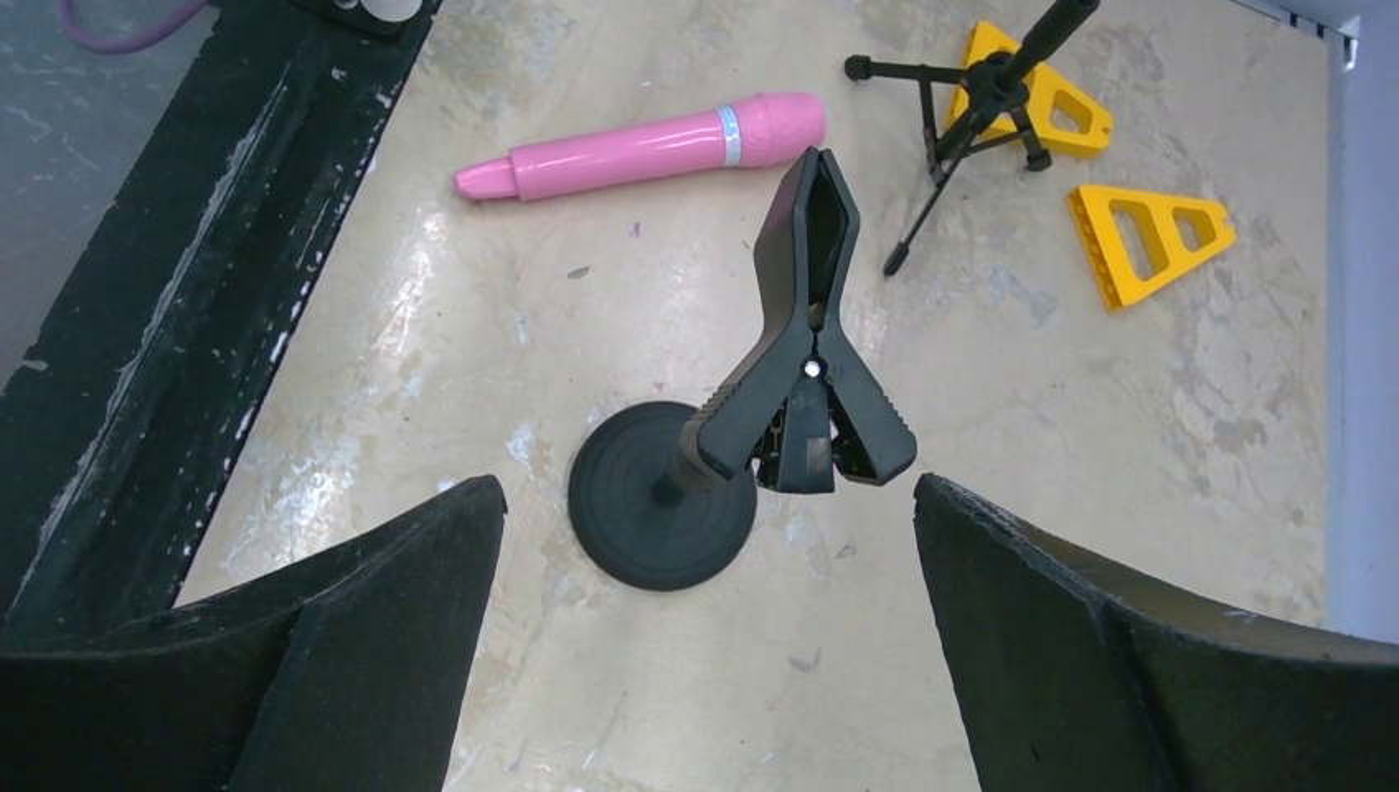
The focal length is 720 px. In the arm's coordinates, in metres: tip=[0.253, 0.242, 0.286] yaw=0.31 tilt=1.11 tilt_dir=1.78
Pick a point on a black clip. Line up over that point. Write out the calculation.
Black clip: pixel (799, 395)
Spot straight below the gripper: (606, 587)
Gap right in the image ≈ 0.022 m
Gap up in the image ≈ 0.032 m
Image right, in the arm's axes = (cos(yaw), sin(yaw)) = (cos(0.31), sin(0.31)) = (0.952, 0.305)
Image up, in the arm's axes = (-sin(yaw), cos(yaw)) = (-0.305, 0.952)
Move = gap right × image right + gap up × image up = 0.022 × (0.952, 0.305) + 0.032 × (-0.305, 0.952) = (0.011, 0.037) m
Target = tip + move = (0.253, 0.242) + (0.011, 0.037) = (0.264, 0.279) m
Distance to move = √(0.011² + 0.037²) = 0.039 m
Lined up before moving (within 0.02 m)? 0.039 ≥ 0.02, so no
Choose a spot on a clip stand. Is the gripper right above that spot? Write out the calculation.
Clip stand: pixel (662, 482)
Spot straight below the gripper: (606, 587)
Gap right in the image ≈ 0.028 m
Gap up in the image ≈ 0.058 m
Image right, in the arm's axes = (cos(yaw), sin(yaw)) = (cos(0.31), sin(0.31)) = (0.952, 0.305)
Image up, in the arm's axes = (-sin(yaw), cos(yaw)) = (-0.305, 0.952)
Move = gap right × image right + gap up × image up = 0.028 × (0.952, 0.305) + 0.058 × (-0.305, 0.952) = (0.009, 0.064) m
Target = tip + move = (0.253, 0.242) + (0.009, 0.064) = (0.262, 0.306) m
Distance to move = √(0.009² + 0.064²) = 0.065 m
Lined up (within 0.02 m)? 0.065 ≥ 0.02, so no
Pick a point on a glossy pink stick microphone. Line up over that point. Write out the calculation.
Glossy pink stick microphone: pixel (759, 131)
Spot straight below the gripper: (606, 587)
Gap right in the image ≈ 0.079 m
Gap up in the image ≈ 0.277 m
Image right, in the arm's axes = (cos(yaw), sin(yaw)) = (cos(0.31), sin(0.31)) = (0.952, 0.305)
Image up, in the arm's axes = (-sin(yaw), cos(yaw)) = (-0.305, 0.952)
Move = gap right × image right + gap up × image up = 0.079 × (0.952, 0.305) + 0.277 × (-0.305, 0.952) = (-0.009, 0.288) m
Target = tip + move = (0.253, 0.242) + (-0.009, 0.288) = (0.244, 0.530) m
Distance to move = √((-0.009)² + 0.288²) = 0.288 m
Lined up before moving (within 0.02 m)? 0.288 ≥ 0.02, so no
